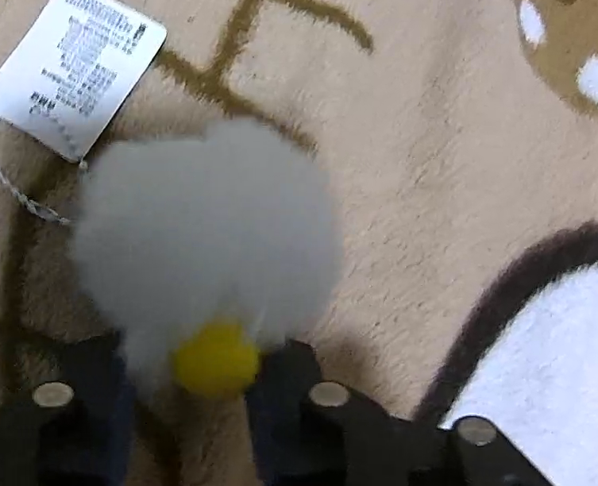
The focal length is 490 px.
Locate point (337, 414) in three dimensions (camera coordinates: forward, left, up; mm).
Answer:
(77, -7, -28)

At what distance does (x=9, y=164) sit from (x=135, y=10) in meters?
0.06

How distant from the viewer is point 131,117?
0.434 feet

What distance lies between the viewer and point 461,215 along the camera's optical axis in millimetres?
156

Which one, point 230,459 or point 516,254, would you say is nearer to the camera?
point 230,459

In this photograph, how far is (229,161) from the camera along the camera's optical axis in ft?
0.30

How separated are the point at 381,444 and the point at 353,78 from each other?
118 millimetres

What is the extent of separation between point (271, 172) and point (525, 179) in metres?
0.12

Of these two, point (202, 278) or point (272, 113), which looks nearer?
point (202, 278)

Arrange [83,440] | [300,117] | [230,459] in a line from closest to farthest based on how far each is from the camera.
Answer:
[83,440], [230,459], [300,117]

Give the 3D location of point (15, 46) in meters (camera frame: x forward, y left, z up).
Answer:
(0.125, 0.087, 0.061)

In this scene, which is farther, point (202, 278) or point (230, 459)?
point (230, 459)

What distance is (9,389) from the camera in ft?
0.36

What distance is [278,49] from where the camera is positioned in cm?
14.9

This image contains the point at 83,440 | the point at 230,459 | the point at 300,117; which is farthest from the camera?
the point at 300,117

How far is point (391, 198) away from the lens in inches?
5.91

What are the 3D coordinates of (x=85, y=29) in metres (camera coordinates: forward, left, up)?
(0.129, 0.064, 0.065)

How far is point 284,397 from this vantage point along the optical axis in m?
0.08

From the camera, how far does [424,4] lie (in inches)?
6.57

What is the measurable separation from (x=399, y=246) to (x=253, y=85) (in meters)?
0.07

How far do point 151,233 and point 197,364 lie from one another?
0.03 m

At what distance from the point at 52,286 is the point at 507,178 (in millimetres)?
151

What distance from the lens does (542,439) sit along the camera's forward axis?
0.498ft
